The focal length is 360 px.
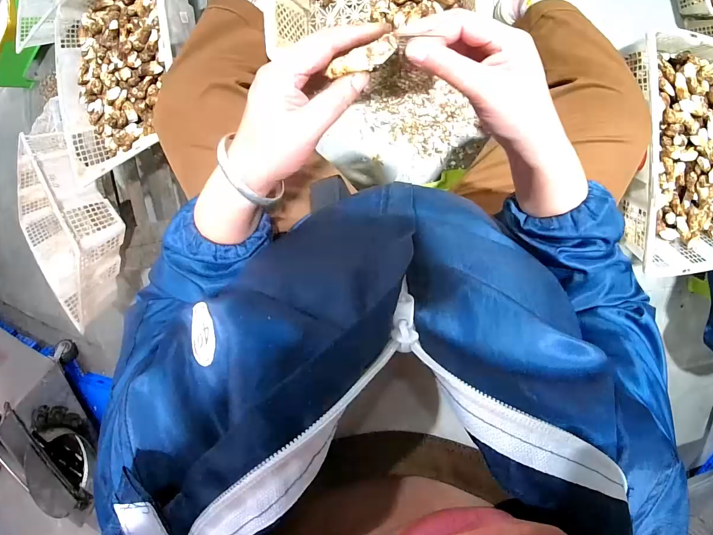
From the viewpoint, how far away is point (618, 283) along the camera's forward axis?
0.876ft

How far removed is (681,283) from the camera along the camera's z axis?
812 millimetres

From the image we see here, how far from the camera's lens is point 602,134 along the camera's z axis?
347 millimetres

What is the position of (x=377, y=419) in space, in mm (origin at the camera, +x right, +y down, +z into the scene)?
(7, 70, 155)

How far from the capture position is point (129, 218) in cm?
78.4

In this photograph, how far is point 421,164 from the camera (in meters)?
0.82

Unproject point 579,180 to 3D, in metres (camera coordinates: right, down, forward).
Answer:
(0.175, -0.069, 0.242)

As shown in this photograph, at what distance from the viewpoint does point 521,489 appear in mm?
94

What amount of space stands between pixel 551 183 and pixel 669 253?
0.58m

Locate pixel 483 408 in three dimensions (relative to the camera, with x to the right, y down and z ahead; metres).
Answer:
(0.040, 0.047, 0.107)

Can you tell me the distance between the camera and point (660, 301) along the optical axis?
0.84 m

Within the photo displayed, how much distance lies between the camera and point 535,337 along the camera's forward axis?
15.6 centimetres

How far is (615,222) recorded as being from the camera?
9.55 inches

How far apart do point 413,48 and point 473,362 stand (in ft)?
0.68

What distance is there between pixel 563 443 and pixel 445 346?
6.5cm

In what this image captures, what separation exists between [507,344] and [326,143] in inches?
30.67
